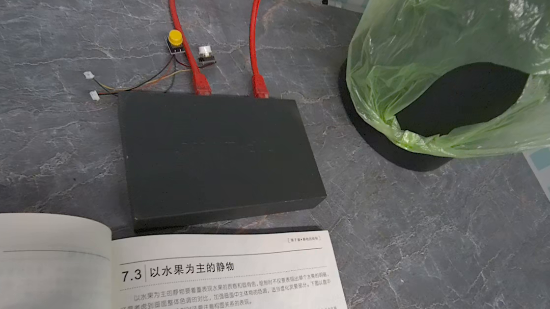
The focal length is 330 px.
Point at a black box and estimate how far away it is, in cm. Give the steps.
Location: (216, 153)
Opposite edges: (125, 162), (308, 139)
Size in the image = sqrt((308 - 125)**2 + (162 - 139)**2) = 184 px
Actual size ~ 15.9 cm
Distance from the camera = focal length * actual size / size in the image = 330 * 15.9 / 184 = 28.5 cm
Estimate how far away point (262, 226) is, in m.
0.285
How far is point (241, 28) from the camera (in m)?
0.375
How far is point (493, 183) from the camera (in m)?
0.457
